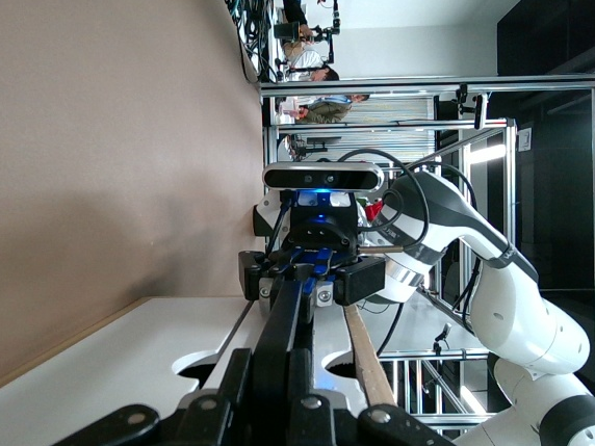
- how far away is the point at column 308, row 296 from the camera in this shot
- ~278 millimeters.
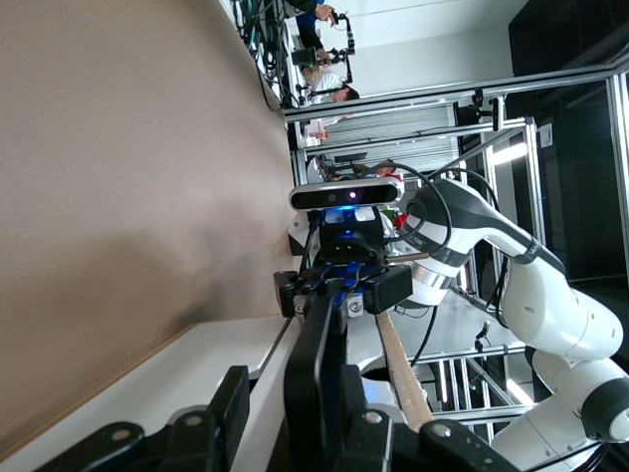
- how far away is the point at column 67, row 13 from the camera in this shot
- ~287 millimeters.
